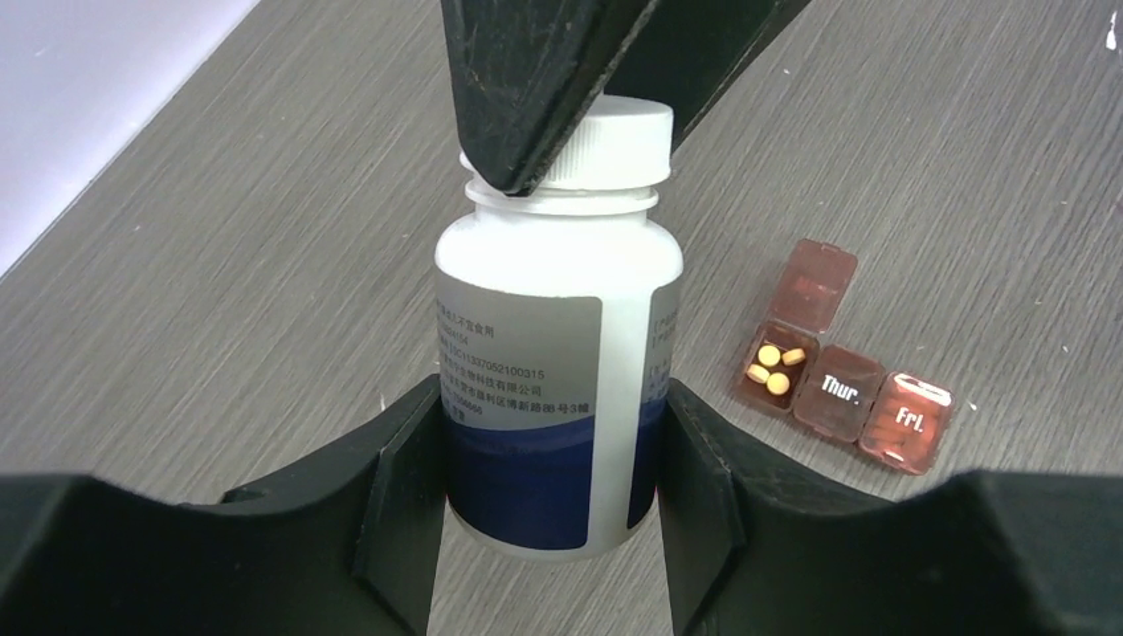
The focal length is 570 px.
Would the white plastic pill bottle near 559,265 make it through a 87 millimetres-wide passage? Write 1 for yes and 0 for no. 1
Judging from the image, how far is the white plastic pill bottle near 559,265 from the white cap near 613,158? about 19 millimetres
